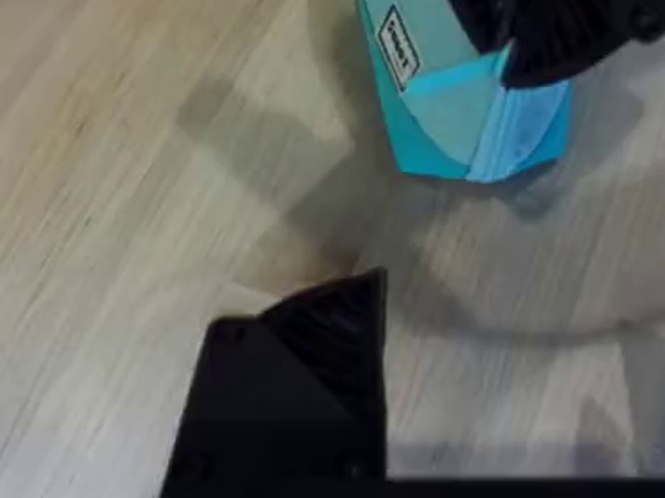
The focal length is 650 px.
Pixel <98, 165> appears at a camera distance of 30.6 cm.
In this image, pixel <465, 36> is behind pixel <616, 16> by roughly 7.3 cm.
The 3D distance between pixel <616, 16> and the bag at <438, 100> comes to 9.6 cm.
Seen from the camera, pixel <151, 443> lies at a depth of 25.7 cm.
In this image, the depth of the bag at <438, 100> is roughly 24.9 cm.
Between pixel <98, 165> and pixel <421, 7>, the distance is 16.1 cm.
